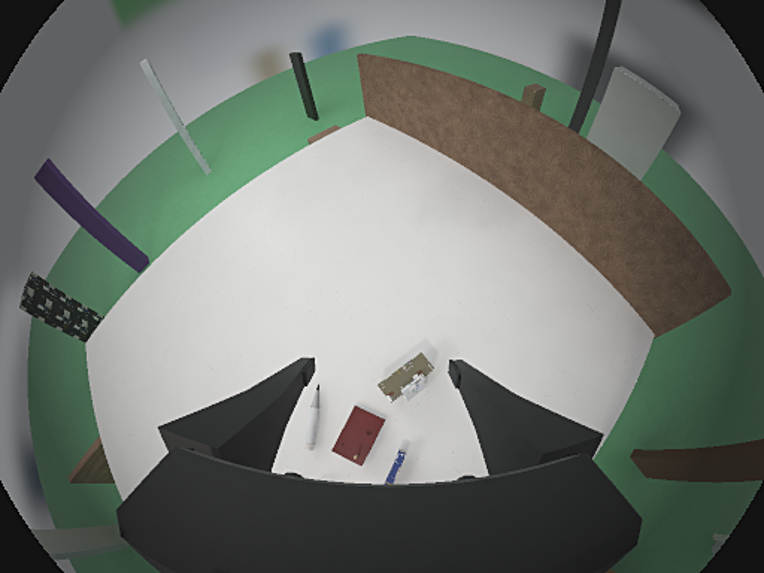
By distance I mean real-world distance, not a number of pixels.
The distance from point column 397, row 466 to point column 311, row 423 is 0.166 metres.
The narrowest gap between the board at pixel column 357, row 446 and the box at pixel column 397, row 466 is 0.044 metres.
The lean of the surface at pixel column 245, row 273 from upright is 90 degrees.
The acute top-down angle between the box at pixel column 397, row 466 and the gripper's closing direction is 69 degrees.
